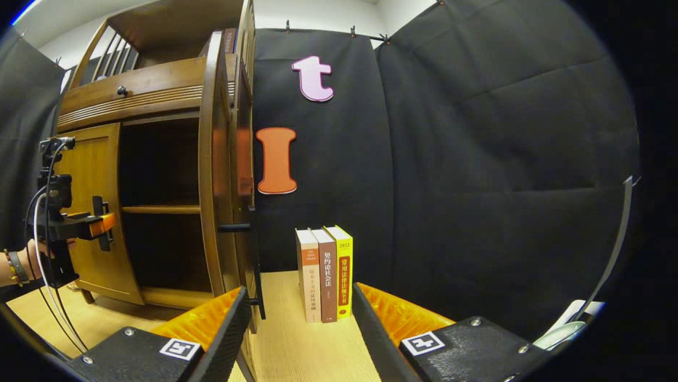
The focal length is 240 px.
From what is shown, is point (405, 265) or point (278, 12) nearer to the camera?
point (405, 265)

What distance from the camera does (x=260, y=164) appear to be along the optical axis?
3.033 feet

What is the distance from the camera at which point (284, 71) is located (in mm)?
947

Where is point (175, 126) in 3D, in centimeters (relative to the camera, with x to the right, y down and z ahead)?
(-41.7, -18.9, 46.8)

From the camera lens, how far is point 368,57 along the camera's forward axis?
1.078 meters

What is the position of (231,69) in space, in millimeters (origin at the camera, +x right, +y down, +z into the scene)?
(-229, -310, 410)

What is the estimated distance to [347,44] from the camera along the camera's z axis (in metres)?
1.051

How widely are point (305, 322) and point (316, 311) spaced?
0.061 m

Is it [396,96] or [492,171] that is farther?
[396,96]

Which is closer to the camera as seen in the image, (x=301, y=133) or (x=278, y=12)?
(x=301, y=133)

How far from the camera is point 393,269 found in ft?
3.701

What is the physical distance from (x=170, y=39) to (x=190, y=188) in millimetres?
770

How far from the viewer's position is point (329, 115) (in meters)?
1.015

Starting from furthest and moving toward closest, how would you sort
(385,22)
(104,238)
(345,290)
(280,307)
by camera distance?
(385,22) > (280,307) > (345,290) > (104,238)

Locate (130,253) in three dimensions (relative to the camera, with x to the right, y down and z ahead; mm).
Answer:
(-496, 190, 376)

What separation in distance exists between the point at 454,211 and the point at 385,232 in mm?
367

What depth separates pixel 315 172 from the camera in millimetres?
1005

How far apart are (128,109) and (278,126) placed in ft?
2.148

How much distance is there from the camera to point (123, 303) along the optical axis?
0.416 m

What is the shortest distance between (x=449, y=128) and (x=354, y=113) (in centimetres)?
45.3

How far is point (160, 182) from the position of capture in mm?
681

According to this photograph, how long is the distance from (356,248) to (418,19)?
135.4 cm

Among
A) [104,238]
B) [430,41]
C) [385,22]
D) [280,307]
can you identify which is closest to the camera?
[104,238]
